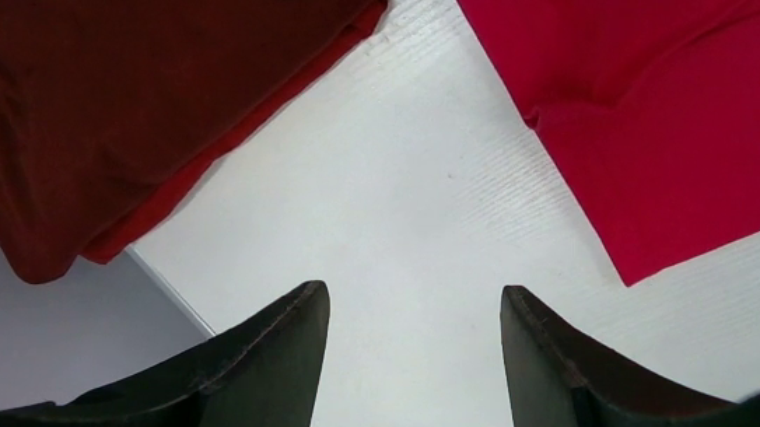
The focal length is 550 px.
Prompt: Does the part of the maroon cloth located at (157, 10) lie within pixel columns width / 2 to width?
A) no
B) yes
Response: A

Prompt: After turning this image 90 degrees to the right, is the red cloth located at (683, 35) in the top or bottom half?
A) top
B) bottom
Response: B

